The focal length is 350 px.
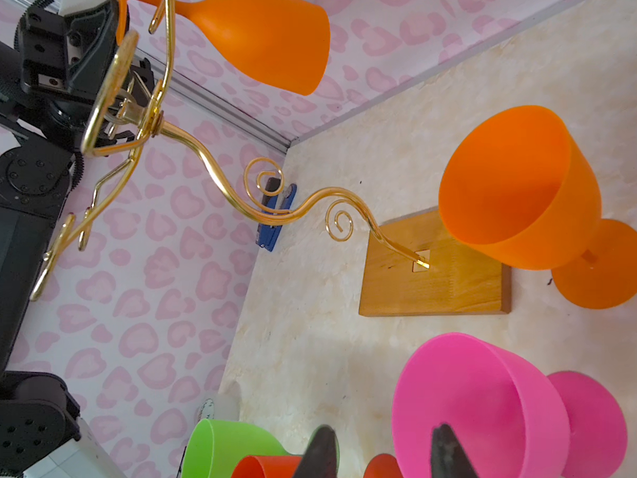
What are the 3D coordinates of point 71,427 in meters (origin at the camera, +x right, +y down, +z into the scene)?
(-0.279, 0.205, 0.462)

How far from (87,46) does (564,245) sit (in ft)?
1.387

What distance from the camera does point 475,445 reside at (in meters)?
0.215

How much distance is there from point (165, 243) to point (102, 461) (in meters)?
0.464

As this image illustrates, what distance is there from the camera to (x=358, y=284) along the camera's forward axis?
53.4 centimetres

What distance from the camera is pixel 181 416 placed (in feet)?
2.868

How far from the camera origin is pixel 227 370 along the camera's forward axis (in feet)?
2.710

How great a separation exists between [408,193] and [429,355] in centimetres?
33.4

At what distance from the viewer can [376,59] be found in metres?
0.604

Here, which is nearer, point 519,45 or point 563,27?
point 563,27

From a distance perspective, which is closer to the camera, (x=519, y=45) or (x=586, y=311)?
(x=586, y=311)

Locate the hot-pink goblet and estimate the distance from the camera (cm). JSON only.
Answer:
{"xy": [478, 420], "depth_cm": 22.5}

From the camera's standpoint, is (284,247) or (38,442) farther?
(284,247)

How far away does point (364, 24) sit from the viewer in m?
0.551

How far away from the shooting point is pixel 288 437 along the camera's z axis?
56.0 centimetres

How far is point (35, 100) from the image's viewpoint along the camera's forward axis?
42.6 cm

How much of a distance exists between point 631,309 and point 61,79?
0.529 m

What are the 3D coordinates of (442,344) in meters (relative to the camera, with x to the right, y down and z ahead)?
(0.072, 0.057, 0.194)
